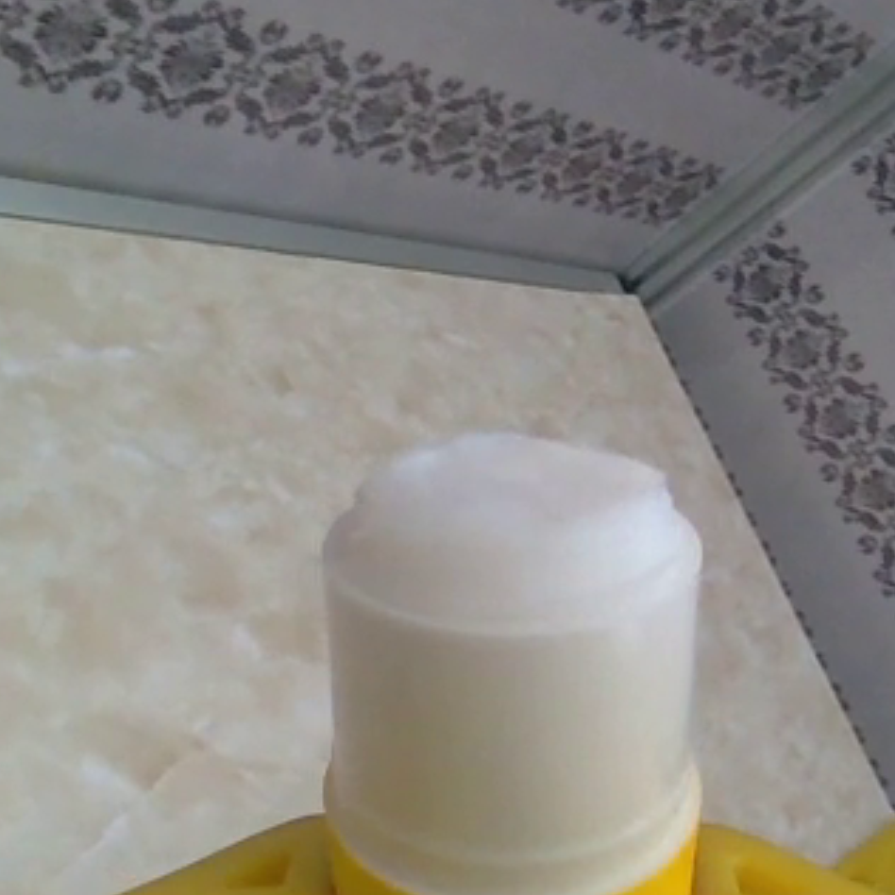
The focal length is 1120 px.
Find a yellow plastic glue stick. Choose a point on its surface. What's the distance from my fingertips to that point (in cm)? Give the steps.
Where the fingertips would meet: at (511, 888), depth ~ 9.4 cm
Yellow plastic glue stick: at (511, 573), depth ~ 6.4 cm
Forward = object depth - fingertip depth = 6.4 - 9.4 = -3.0 cm
Right of the fingertips ~ 0.0 cm
Down from the fingertips ~ -2.9 cm
Straight-line distance = sqrt(forward**2 + right**2 + down**2) = sqrt((-3.0)**2 + 0.0**2 + (-2.9)**2) = 4.2 cm
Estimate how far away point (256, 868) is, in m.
0.08
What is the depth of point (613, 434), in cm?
73.9
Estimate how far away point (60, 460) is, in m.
0.45
